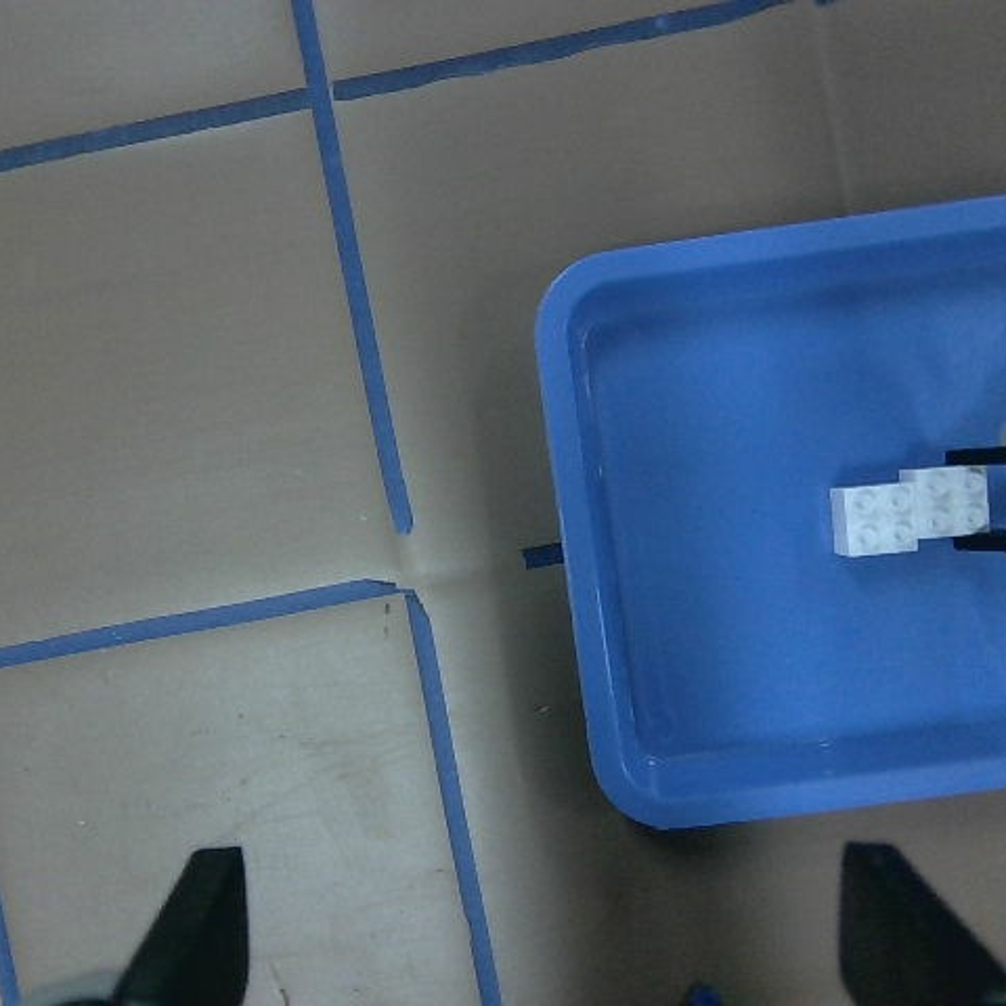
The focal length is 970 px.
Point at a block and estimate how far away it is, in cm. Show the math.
Position in the image: (870, 514)
Endpoints: (832, 523), (913, 517)
Size in pixels = √((913 − 832)² + (523 − 517)²) = 81 px
Physical size ≈ 3.6 cm
Depth = focal length × physical size ÷ size in pixels = 970 × 3.6 ÷ 81 = 43.1 cm
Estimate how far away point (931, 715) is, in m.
0.47
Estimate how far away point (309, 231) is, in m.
0.47
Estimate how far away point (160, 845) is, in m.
0.49
